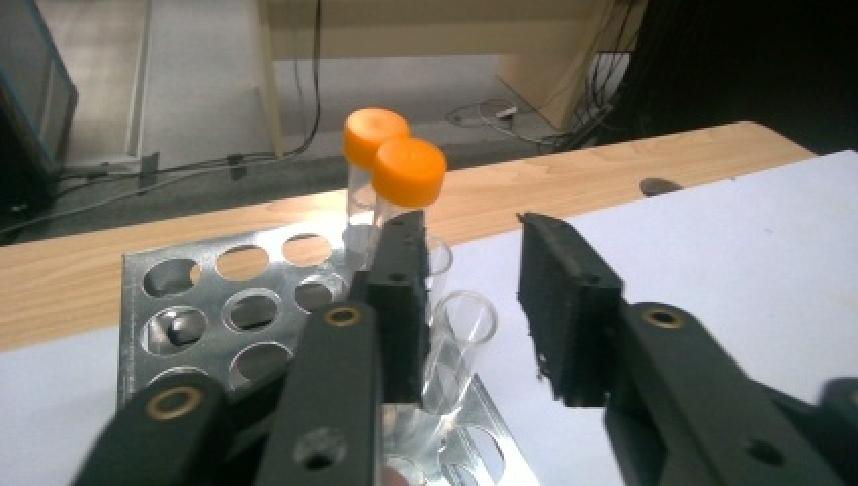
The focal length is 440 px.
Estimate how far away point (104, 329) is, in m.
0.216
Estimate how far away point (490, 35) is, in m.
1.500
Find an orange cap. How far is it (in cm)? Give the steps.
Position in the image: (377, 126)
Edge pixels: (347, 155), (391, 114)
Span in pixels = √((391 − 347)² + (155 − 114)²) = 60 px
Real span ≈ 2.1 cm
Distance = focal length × real span / span in pixels = 440 × 2.1 / 60 = 15.4 cm
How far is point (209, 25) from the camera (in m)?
2.355
